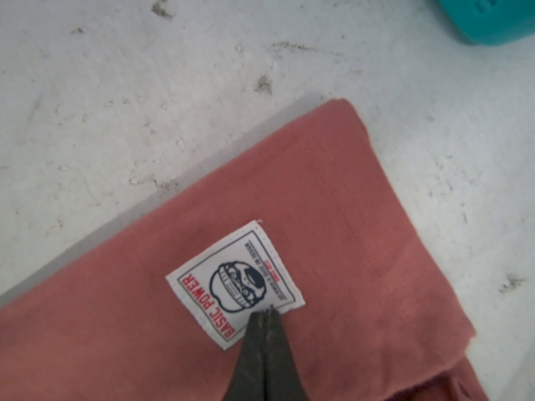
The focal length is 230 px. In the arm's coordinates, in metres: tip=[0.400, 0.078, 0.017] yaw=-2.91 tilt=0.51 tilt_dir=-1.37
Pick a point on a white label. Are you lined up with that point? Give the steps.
White label: pixel (235, 284)
Going straight down, the gripper lands at: (263, 321)
Offset right in the picture ≈ -0.012 m
Offset up in the picture ≈ 0.018 m
Picture right, in the arm's axes = (cos(yaw), sin(yaw)) = (cos(-2.91), sin(-2.91)) = (-0.973, -0.230)
Picture up, in the arm's axes = (-sin(yaw), cos(yaw)) = (0.230, -0.973)
Move = offset right × picture right + offset up × picture up = -0.012 × (-0.973, -0.230) + 0.018 × (0.230, -0.973) = (0.016, -0.015) m
Target = tip + move = (0.400, 0.078) + (0.016, -0.015) = (0.416, 0.063) m
Distance to move = √(0.016² + (-0.015)²) = 0.022 m
Lined up (within 0.02 m)? 0.022 ≥ 0.02, so no
